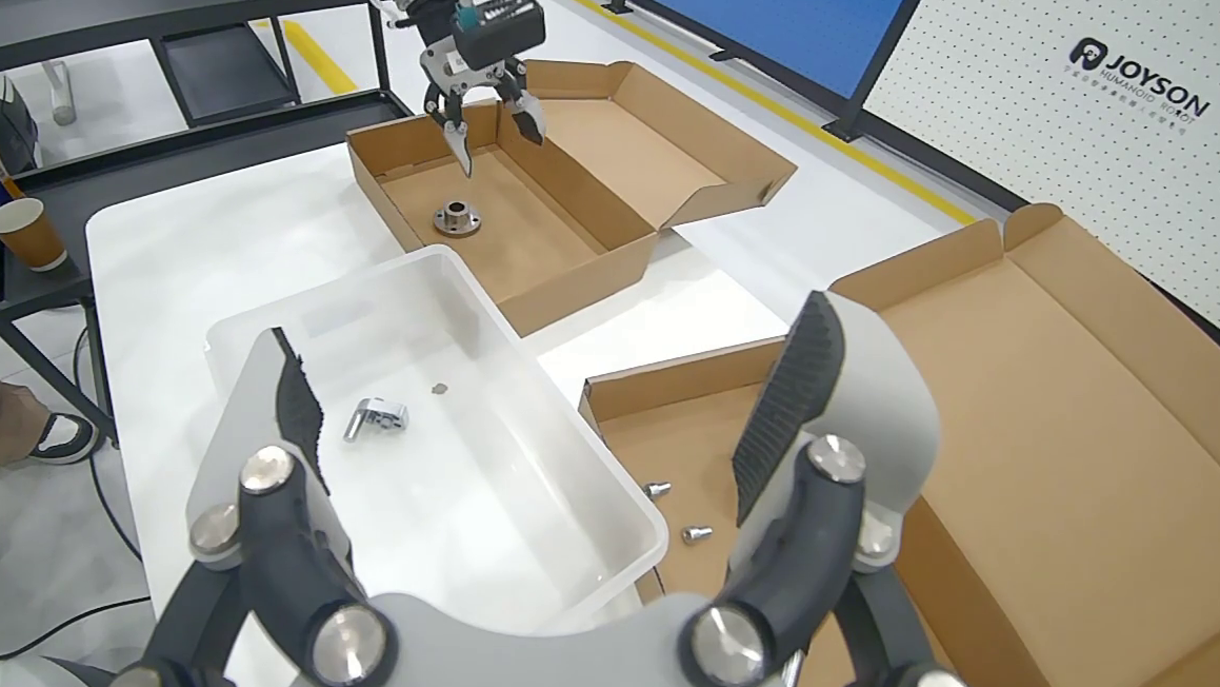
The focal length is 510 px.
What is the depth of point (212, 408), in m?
0.409
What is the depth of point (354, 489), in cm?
37.7
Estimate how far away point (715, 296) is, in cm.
54.7
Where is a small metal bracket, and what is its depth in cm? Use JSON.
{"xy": [377, 417], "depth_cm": 40.8}
